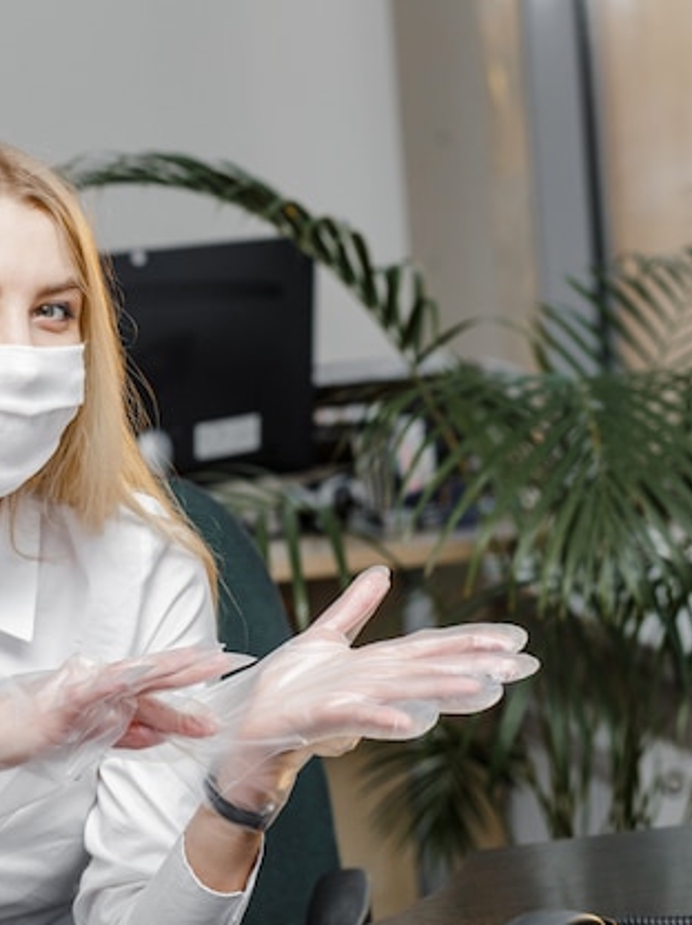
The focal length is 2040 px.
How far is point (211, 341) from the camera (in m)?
2.820
